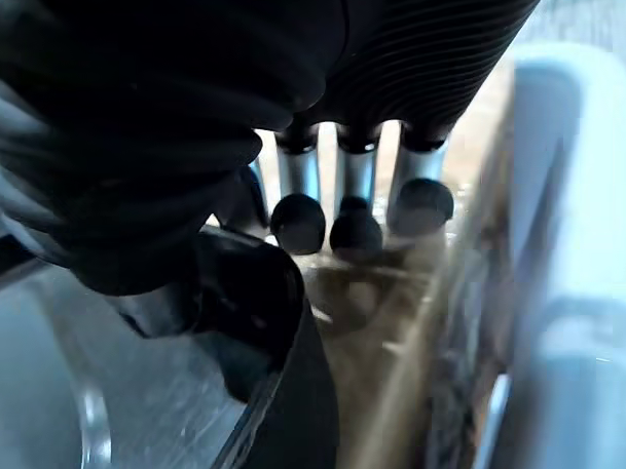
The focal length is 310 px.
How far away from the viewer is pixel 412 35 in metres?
0.062

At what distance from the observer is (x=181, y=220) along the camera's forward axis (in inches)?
2.51

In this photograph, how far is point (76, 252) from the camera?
0.062 metres

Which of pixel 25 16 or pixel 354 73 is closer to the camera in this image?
pixel 25 16

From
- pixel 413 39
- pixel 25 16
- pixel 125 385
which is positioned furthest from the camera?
pixel 125 385

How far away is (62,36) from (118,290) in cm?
5.3

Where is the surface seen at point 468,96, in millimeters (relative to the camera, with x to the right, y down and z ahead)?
(44, -39, 90)

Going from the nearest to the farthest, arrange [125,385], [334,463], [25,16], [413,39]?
[25,16], [413,39], [334,463], [125,385]

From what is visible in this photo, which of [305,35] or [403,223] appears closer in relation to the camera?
[305,35]

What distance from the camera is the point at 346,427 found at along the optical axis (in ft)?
0.360

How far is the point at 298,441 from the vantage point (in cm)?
8.5

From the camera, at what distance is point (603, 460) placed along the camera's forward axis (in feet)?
0.347

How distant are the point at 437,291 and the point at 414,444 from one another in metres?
0.060

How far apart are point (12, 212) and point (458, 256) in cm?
15.2

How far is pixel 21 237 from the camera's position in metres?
0.062

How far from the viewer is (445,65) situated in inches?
2.82

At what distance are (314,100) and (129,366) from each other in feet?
0.531

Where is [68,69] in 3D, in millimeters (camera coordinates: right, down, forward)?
(-32, -21, 40)

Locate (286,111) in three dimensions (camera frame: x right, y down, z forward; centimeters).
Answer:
(-0.6, -2.6, 6.6)

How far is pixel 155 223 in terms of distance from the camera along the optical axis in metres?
0.060

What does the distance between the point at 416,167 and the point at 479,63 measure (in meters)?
0.041

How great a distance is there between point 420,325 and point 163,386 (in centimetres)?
11.3

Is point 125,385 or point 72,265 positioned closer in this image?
point 72,265
